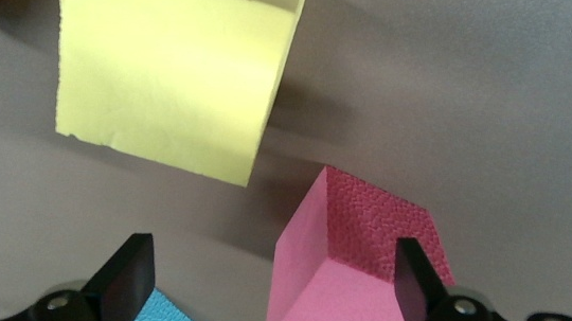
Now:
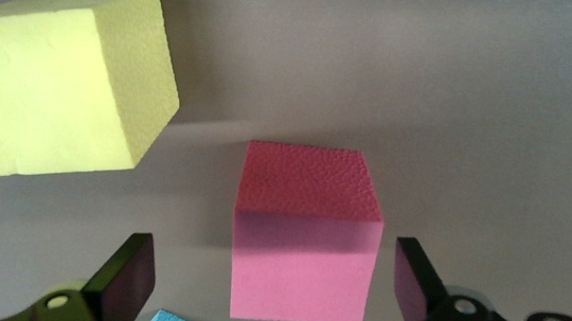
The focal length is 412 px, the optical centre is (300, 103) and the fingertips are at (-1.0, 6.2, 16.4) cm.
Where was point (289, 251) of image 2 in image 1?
[358, 307]
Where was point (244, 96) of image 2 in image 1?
[339, 120]
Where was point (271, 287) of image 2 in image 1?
out of view
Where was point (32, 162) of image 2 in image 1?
[133, 142]
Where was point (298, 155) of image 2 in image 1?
[374, 198]
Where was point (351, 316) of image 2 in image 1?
out of view
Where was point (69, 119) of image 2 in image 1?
[201, 115]
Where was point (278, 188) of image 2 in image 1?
[364, 240]
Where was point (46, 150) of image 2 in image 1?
[155, 136]
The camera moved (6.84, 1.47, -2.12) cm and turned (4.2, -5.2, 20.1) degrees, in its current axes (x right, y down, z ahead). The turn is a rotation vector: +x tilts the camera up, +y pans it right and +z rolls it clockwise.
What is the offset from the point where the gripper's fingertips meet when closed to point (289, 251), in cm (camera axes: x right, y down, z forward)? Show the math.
Match in image 1: (358, 307)
Lens distortion: small
Without the rotation = (358, 307) rotated by (-4.2, 5.2, -20.1) degrees = (476, 310)
Disparity in x = 476 - 289 = 187 px
Pixels from centre = 476 - 300 = 176 px
Depth = (focal length · move right - pixels from centre · move ahead) / disparity = (412 · 6.84 - 176 · (-2.12)) / 187 = (2818.08 - (-373.12)) / 187 = 3191.2 / 187 = 17.1 cm
Right of the camera = (x - centre x) · depth / focal length = (289 - 300) · 17.1 / 412 = -0.5 cm
Down from the camera = (y - centre y) · depth / focal length = (251 - 103) · 17.1 / 412 = 6.1 cm
Offset = (right, down, depth) - fingertips = (-0.5, 6.1, 17.1) - (-1.0, 6.2, 16.4) = (0.5, -0.1, 0.7) cm
Is that point where the fingertips would close? maybe
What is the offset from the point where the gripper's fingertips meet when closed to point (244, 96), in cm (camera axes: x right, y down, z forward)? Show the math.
Match in image 1: (339, 120)
Lens distortion: small
Without the rotation = (339, 120) rotated by (-4.2, 5.2, -20.1) degrees = (386, 129)
Disparity in x = 386 - 244 = 142 px
Pixels from centre = 386 - 300 = 86 px
Depth = (focal length · move right - pixels from centre · move ahead) / disparity = (412 · 6.84 - 86 · (-2.12)) / 142 = (2818.08 - (-182.32)) / 142 = 3000.4 / 142 = 21.1 cm
Right of the camera = (x - centre x) · depth / focal length = (244 - 300) · 21.1 / 412 = -2.9 cm
Down from the camera = (y - centre y) · depth / focal length = (96 - 103) · 21.1 / 412 = -0.4 cm
Offset = (right, down, depth) - fingertips = (-2.9, -0.4, 21.1) - (-1.0, 6.2, 16.4) = (-1.9, -6.6, 4.7) cm
Is that point where the fingertips would close? no
